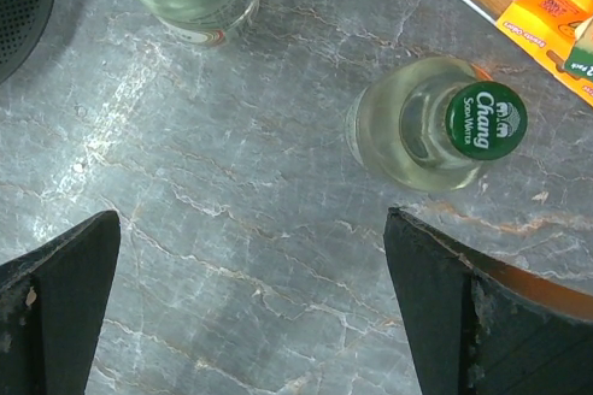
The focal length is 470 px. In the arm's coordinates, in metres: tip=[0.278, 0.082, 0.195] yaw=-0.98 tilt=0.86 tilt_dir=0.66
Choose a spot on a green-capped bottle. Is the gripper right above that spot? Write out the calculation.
Green-capped bottle: at (434, 119)
Going straight down, the gripper lands at: (271, 186)
Error right in the picture: about 0.065 m
Error up in the picture: about 0.034 m
Picture right, in the arm's axes = (cos(yaw), sin(yaw)) = (cos(-0.98), sin(-0.98)) = (0.557, -0.830)
Picture up, in the arm's axes = (-sin(yaw), cos(yaw)) = (0.830, 0.557)
Move = error right * picture right + error up * picture up = 0.065 * (0.557, -0.830) + 0.034 * (0.830, 0.557) = (0.064, -0.035) m
Goal = tip + move = (0.278, 0.082) + (0.064, -0.035) = (0.342, 0.047) m
Length of the move = sqrt(0.064^2 + (-0.035)^2) = 0.073 m
Lined up (within 0.02 m)? 0.073 >= 0.02, so no
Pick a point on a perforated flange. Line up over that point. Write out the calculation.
Perforated flange: at (9, 31)
Going straight down, the gripper lands at: (271, 186)
Error right in the picture: about -0.186 m
Error up in the picture: about 0.110 m
Picture right, in the arm's axes = (cos(yaw), sin(yaw)) = (cos(-0.98), sin(-0.98)) = (0.557, -0.830)
Picture up, in the arm's axes = (-sin(yaw), cos(yaw)) = (0.830, 0.557)
Move = error right * picture right + error up * picture up = -0.186 * (0.557, -0.830) + 0.110 * (0.830, 0.557) = (-0.012, 0.216) m
Goal = tip + move = (0.278, 0.082) + (-0.012, 0.216) = (0.266, 0.298) m
Length of the move = sqrt((-0.012)^2 + 0.216^2) = 0.216 m
Lined up already (within 0.02 m)? 0.216 >= 0.02, so no
